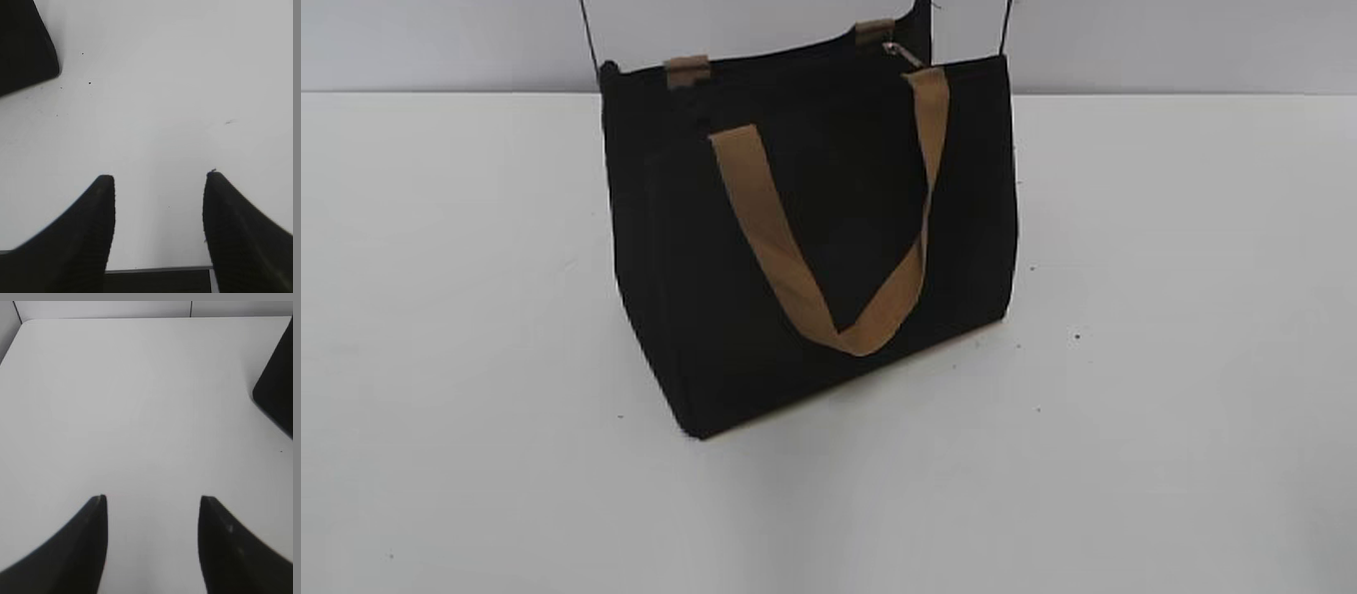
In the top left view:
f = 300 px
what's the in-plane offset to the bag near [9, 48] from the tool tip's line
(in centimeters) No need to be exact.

Left 17 cm, then up 2 cm.

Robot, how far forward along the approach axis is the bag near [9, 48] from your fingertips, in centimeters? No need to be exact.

27 cm.

